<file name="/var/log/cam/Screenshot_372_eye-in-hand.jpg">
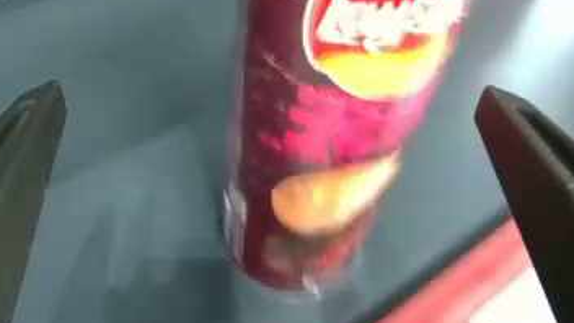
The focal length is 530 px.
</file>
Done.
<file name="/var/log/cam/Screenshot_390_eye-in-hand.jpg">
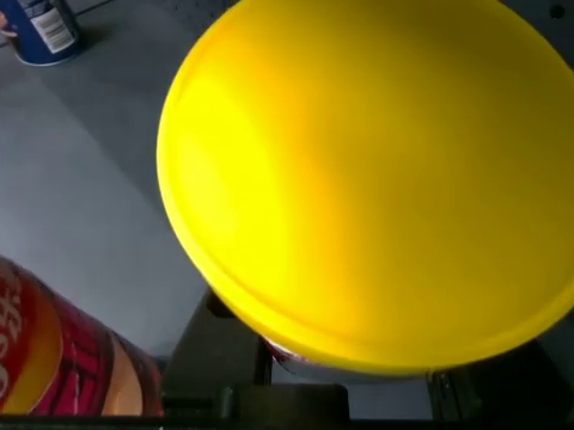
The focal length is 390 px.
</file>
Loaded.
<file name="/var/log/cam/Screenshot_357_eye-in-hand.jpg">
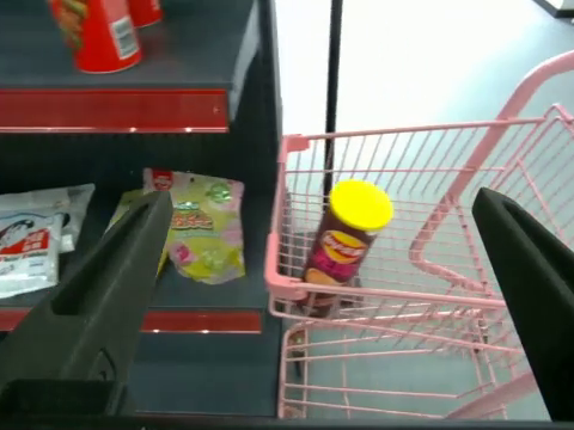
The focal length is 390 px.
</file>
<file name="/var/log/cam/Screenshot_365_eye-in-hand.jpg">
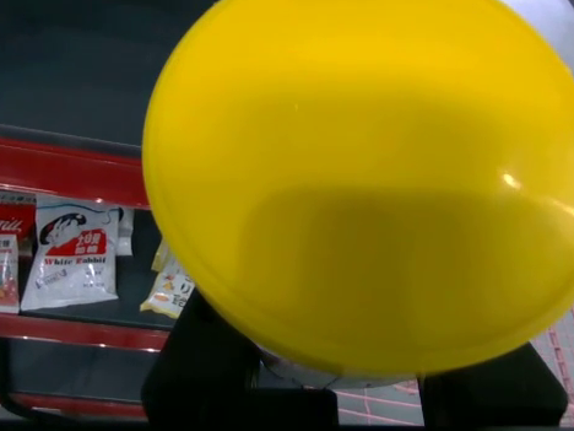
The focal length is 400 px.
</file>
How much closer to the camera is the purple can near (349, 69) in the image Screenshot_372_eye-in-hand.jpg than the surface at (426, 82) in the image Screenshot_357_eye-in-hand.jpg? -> 2.084 meters
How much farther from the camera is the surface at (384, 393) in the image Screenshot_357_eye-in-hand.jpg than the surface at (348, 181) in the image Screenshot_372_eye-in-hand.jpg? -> 0.821 meters
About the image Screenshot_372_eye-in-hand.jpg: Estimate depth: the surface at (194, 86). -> around 0.317 meters
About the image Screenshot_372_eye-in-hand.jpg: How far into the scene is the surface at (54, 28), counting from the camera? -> around 0.340 meters
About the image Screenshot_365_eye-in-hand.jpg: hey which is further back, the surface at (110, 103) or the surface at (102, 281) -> the surface at (102, 281)
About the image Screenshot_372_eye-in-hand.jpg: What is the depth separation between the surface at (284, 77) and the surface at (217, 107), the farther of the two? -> around 0.157 meters
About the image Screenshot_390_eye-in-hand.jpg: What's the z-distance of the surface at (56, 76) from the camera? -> around 0.380 meters
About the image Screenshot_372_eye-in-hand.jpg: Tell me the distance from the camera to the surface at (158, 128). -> around 0.296 meters
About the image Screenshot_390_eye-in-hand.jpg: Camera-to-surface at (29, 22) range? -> around 0.349 meters
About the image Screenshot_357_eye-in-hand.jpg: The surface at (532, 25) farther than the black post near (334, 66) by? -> around 1.817 meters
